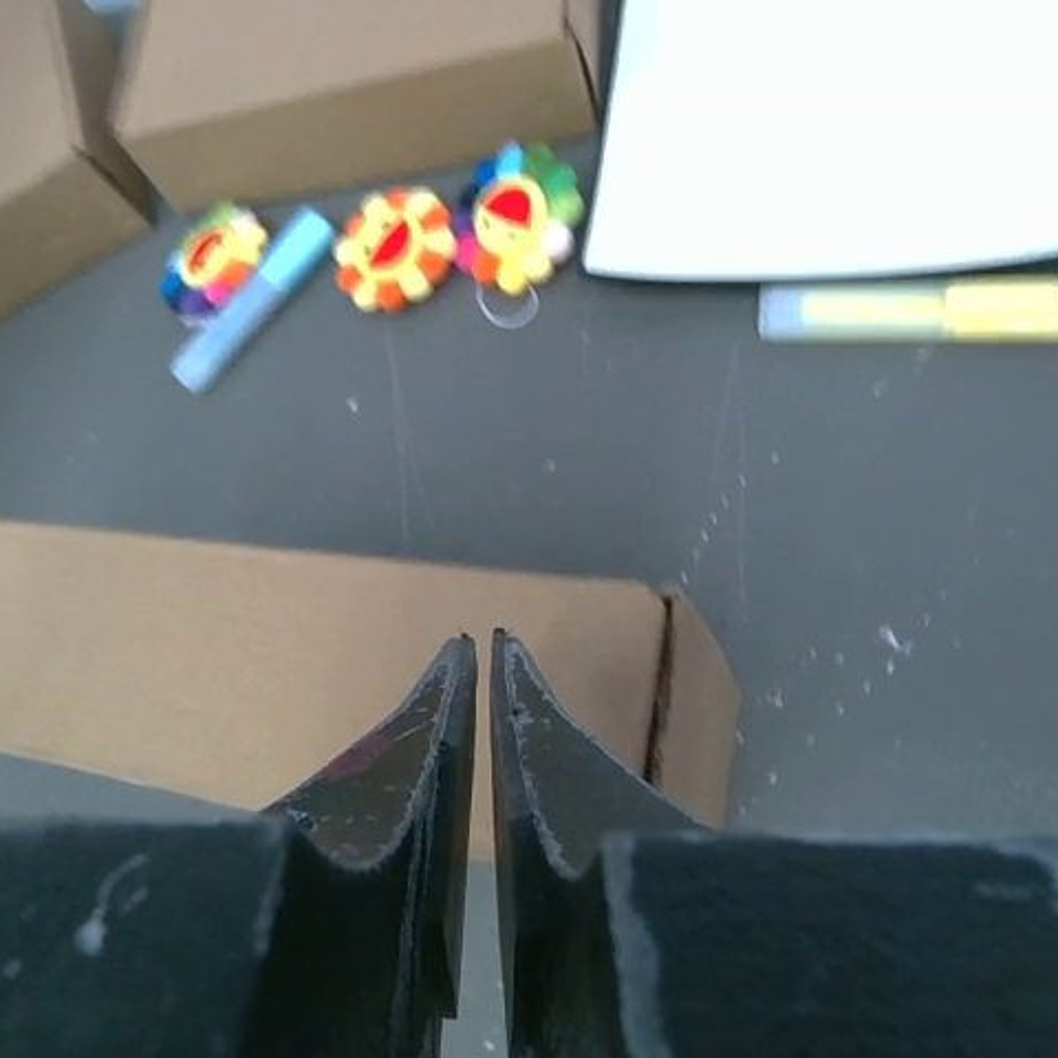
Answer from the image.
If the picture were rotated 270 degrees clockwise, would the rainbow flower toy at (212,263) appear below or above the orange-and-yellow flower toy at (395,252)? below
If you average the pixel positions of the orange-and-yellow flower toy at (395,252) and the rainbow flower toy at (212,263), is the result to the right or left of the rainbow flower toy at (212,263)? right
